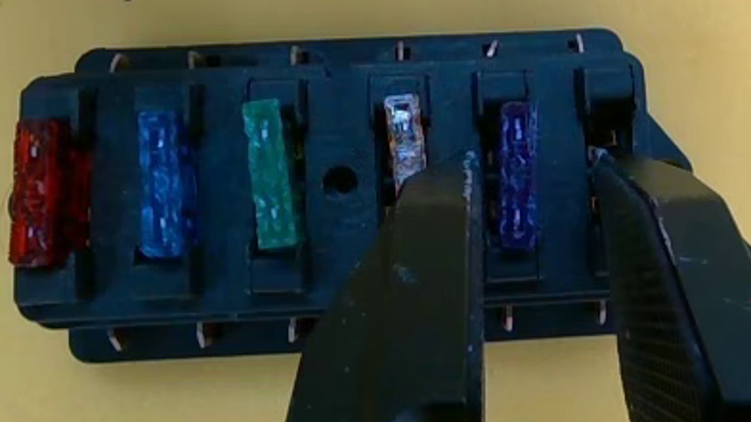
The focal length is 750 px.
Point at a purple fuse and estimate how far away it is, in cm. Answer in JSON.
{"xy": [516, 157], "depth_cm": 10.7}
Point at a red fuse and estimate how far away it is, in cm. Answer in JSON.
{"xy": [48, 205], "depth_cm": 10.0}
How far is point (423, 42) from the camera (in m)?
0.128
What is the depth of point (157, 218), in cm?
10.1
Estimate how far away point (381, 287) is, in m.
0.069
